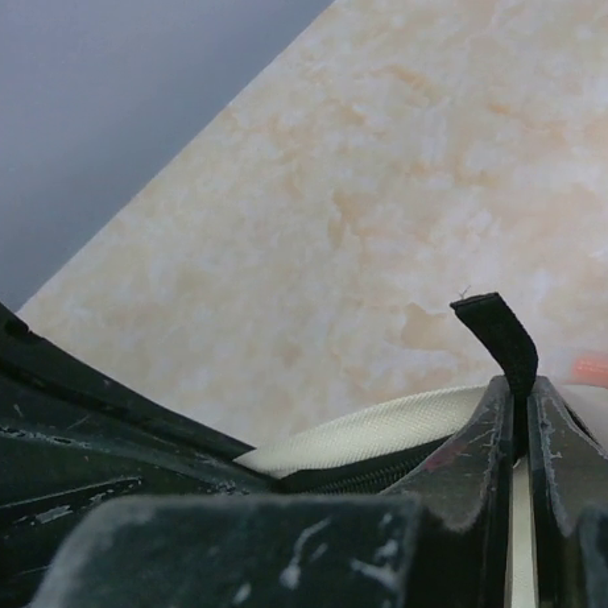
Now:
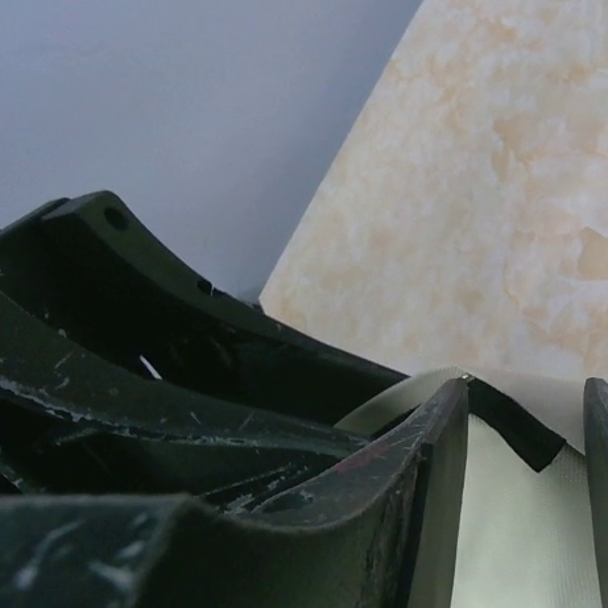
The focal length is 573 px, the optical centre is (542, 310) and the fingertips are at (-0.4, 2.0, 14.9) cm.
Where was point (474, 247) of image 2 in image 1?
[299, 305]
